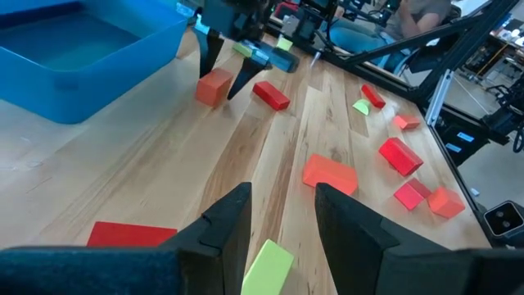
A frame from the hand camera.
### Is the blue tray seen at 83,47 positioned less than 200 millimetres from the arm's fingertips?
No.

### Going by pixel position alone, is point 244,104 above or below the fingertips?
Above.

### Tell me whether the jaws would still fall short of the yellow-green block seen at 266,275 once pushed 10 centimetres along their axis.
No.

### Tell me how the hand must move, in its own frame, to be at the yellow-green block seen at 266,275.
Left by 8 millimetres / down by 115 millimetres / forward by 72 millimetres.

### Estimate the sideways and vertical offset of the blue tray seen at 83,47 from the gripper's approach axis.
Left by 263 millimetres / up by 64 millimetres.

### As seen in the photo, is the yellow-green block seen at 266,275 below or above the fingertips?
Below.

